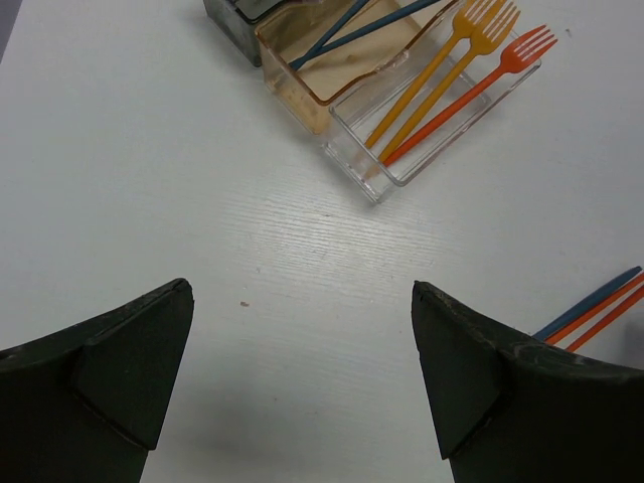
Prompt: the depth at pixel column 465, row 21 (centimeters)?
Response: 30.6 centimeters.

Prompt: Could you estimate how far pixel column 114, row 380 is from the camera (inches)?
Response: 3.7 inches.

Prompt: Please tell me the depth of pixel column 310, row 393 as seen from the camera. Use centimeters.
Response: 31.4 centimeters.

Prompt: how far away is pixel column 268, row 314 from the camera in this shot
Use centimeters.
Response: 32.1 centimeters.

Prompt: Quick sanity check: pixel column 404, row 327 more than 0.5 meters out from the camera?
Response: No.

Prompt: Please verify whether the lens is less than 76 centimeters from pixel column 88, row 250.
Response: Yes.

